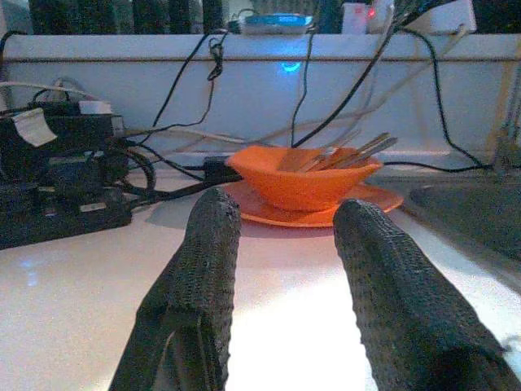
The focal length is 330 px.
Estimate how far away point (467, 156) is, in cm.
61.7
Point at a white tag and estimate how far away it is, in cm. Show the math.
Position in the image: (33, 125)
Opposite edges: (25, 112), (42, 145)
Size in the image = sqrt((42 - 25)^2 + (145 - 112)^2) = 37 px
True size ≈ 4.8 cm
Depth = focal length * true size / size in the image = 330 * 4.8 / 37 = 42.8 cm
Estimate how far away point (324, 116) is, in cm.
59.2
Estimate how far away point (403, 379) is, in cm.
6.1
